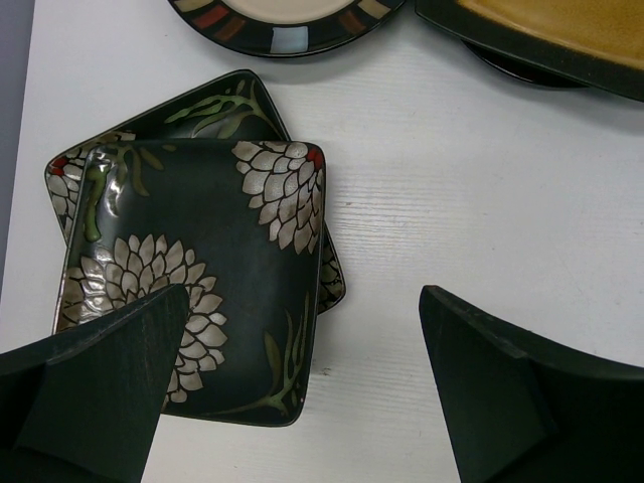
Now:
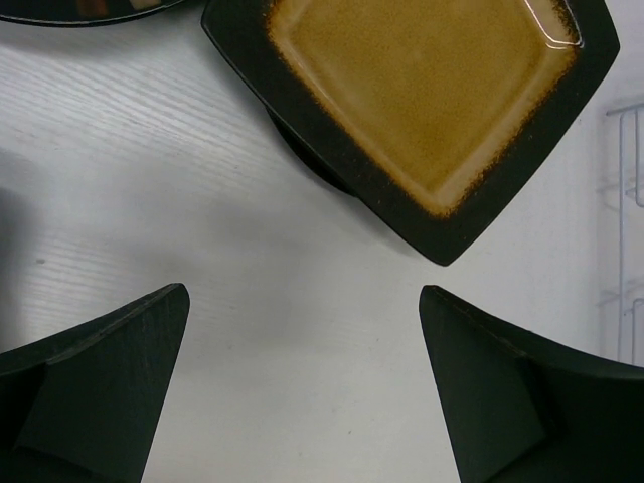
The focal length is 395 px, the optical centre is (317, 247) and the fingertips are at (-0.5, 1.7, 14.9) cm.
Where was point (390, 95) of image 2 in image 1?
[568, 2]
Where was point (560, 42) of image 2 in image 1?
out of view
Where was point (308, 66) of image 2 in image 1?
[493, 12]
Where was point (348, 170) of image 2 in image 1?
[551, 60]
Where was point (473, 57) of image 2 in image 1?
out of view
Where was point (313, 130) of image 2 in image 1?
[512, 45]
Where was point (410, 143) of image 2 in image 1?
[602, 29]
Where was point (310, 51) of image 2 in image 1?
[491, 2]
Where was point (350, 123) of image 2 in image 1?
[540, 33]
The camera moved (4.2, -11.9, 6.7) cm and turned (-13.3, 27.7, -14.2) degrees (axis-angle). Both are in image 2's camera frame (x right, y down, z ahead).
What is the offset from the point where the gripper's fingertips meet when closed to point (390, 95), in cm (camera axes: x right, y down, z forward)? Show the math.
In image 1: (568, 2)
Lens distortion: small
Without the rotation = (568, 2) rotated by (13.3, -27.7, 14.2) degrees = (426, -30)
Parallax in y = -30 - 95 = -125 px
Pixels from centre = -30 - 247 = -277 px
Depth = (focal length * move down - pixels from centre * move ahead) / parallax = (395 * (-11.9) - (-277) * 6.7) / (-125) = (-4700.5 - (-1855.9)) / (-125) = -2844.6 / (-125) = 22.8 cm
Right of the camera ~ 4.2 cm
Down from the camera ~ -8.9 cm
Offset = (right, down, depth) - fingertips = (4.2, -8.9, 22.8) - (-0.5, 1.7, 14.9) = (4.7, -10.6, 7.9) cm
If I closed now, would that point be between the fingertips? no
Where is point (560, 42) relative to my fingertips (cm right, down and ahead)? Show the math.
In image 1: out of view, so can't triangulate
Depth ~ 24.8 cm
Right of the camera ~ 15.5 cm
Down from the camera ~ -13.1 cm
Offset = (right, down, depth) - fingertips = (15.5, -13.1, 24.8) - (-0.5, 1.7, 14.9) = (16.0, -14.8, 9.9) cm
If I closed now, would that point be between the fingertips? no
